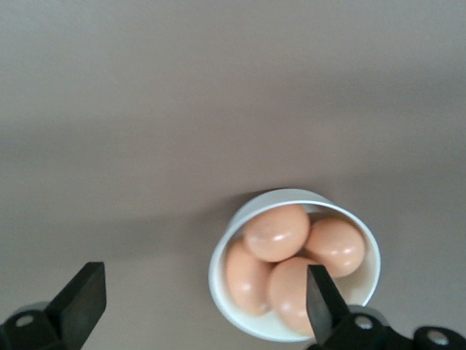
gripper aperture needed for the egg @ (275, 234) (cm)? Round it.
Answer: approximately 5 centimeters
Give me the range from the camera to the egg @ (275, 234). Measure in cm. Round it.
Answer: approximately 24 centimeters
